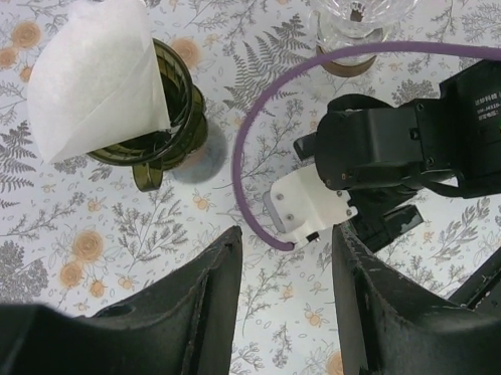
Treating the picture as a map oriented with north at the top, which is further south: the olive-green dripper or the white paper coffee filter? The olive-green dripper.
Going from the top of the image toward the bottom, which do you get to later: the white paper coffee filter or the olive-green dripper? The olive-green dripper.
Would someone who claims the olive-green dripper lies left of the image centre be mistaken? No.
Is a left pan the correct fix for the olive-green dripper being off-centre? Yes.
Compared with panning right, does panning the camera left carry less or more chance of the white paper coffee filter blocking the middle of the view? More.
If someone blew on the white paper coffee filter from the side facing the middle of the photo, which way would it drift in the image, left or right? Left.
